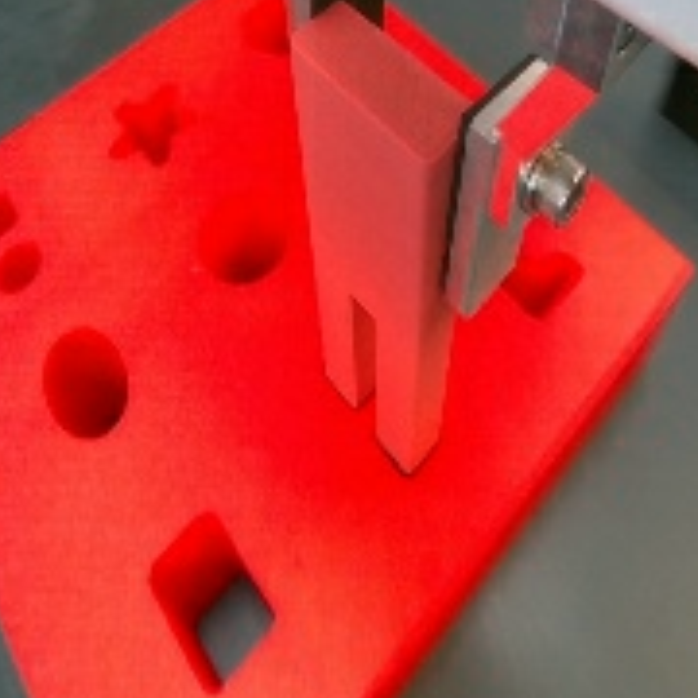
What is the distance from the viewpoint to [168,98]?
0.271 m

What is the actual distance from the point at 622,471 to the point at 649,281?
6.0cm

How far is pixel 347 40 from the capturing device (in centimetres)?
12.2

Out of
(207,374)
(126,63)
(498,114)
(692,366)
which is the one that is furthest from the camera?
(126,63)

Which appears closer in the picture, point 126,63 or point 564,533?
point 564,533

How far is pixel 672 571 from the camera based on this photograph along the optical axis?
0.726 feet

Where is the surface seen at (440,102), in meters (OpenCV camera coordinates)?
(0.017, -0.035, 0.112)

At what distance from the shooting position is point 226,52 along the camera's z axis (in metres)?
0.276

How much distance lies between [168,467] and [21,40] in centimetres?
23.3

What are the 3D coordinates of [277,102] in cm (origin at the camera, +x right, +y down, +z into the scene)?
(-3.1, -8.0, 26.1)

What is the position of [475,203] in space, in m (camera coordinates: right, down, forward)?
(0.023, -0.020, 0.110)

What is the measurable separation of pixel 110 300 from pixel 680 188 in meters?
0.265

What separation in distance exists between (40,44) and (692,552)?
36.3 cm

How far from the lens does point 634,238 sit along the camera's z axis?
8.69 inches

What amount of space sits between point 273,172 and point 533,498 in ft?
0.448

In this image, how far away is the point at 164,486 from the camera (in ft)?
0.635

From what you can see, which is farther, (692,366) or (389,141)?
(692,366)

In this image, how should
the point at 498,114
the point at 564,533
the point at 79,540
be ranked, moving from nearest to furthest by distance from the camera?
1. the point at 498,114
2. the point at 79,540
3. the point at 564,533

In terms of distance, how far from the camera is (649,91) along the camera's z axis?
32.0 centimetres

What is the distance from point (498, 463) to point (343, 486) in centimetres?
4.9

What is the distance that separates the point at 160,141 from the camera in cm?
27.0

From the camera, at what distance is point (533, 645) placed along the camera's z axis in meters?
0.215

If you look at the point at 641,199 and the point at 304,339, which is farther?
the point at 641,199
